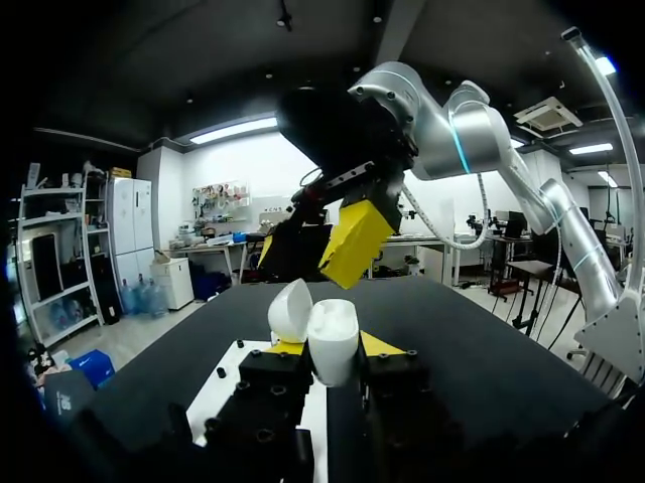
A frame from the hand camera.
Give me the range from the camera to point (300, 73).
2.25 meters
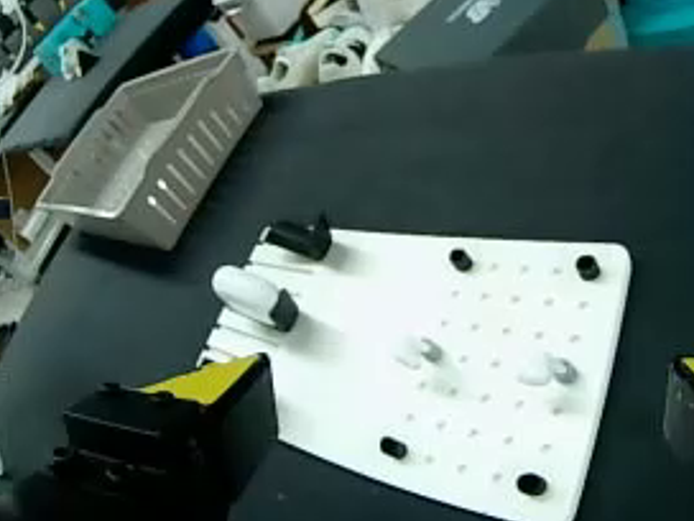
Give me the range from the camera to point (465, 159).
0.39 meters
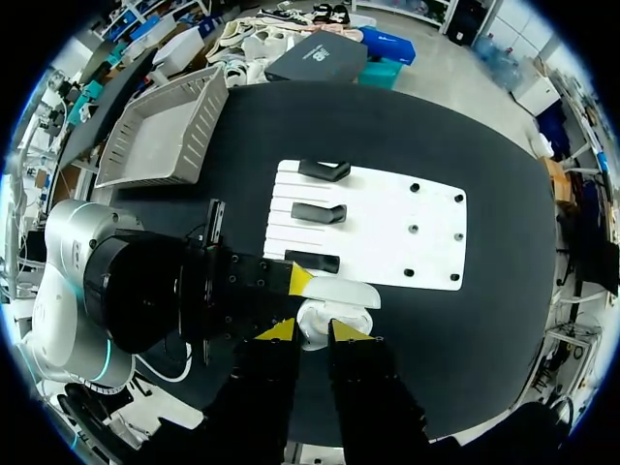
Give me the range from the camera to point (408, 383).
0.25 meters
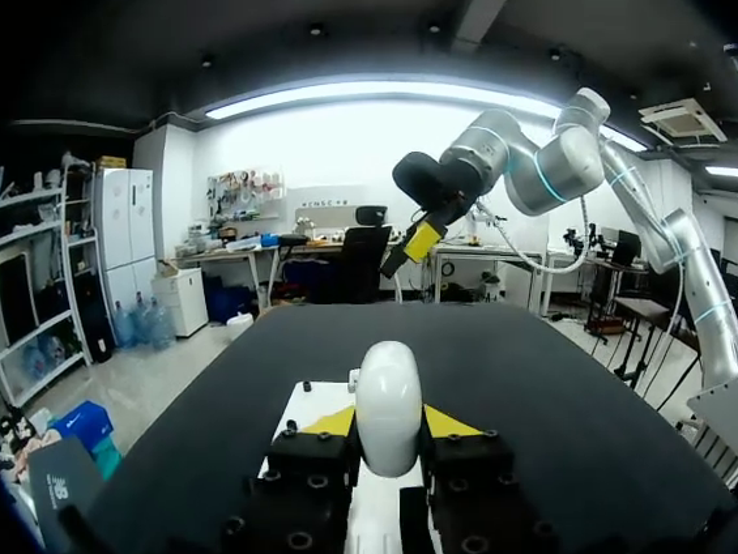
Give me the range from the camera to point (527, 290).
2.50 meters
